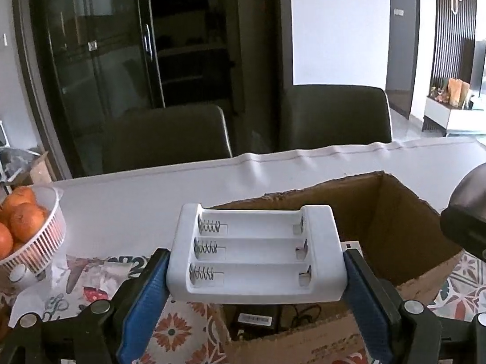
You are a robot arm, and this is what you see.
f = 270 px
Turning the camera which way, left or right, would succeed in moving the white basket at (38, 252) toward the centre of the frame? Left.
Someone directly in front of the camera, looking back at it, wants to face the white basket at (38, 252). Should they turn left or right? Right.
